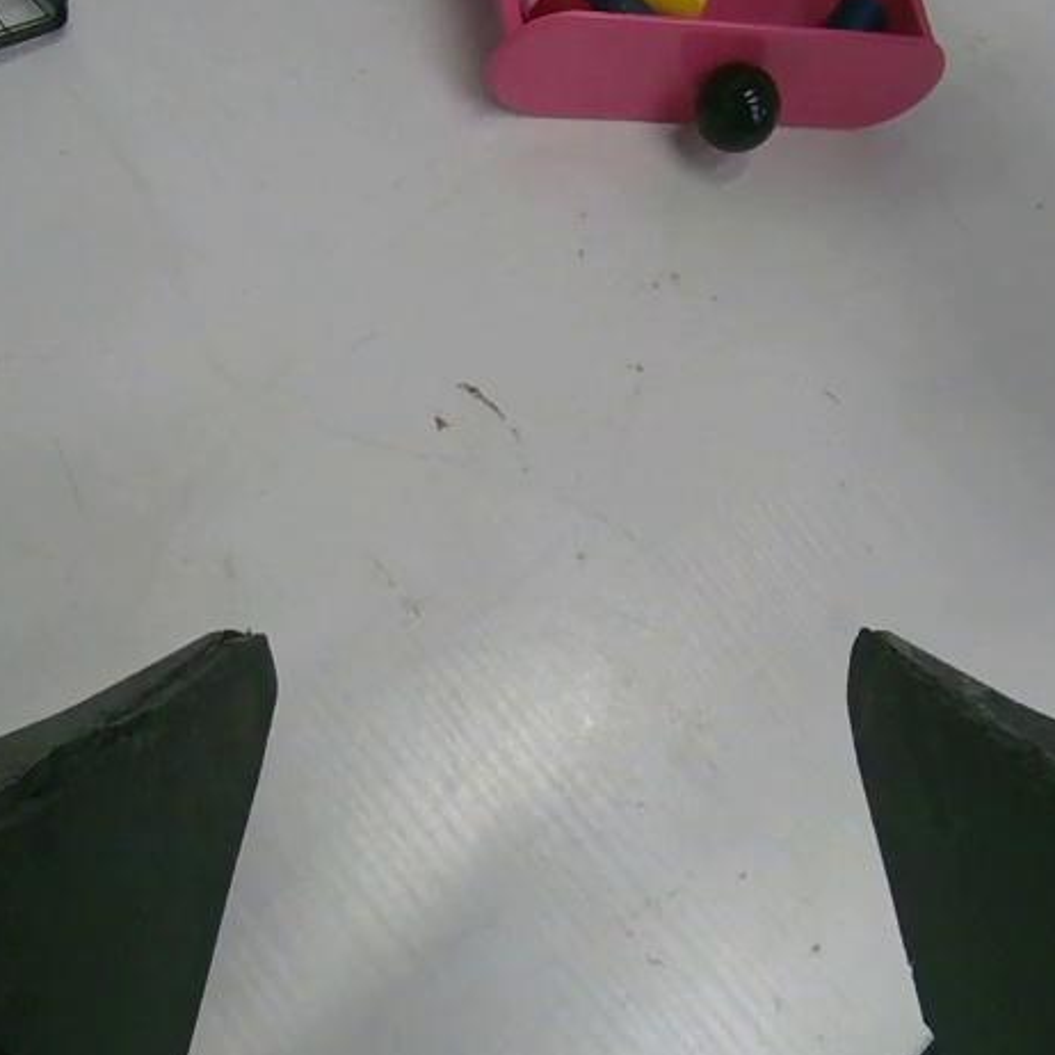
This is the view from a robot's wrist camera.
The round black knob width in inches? 1.1 in.
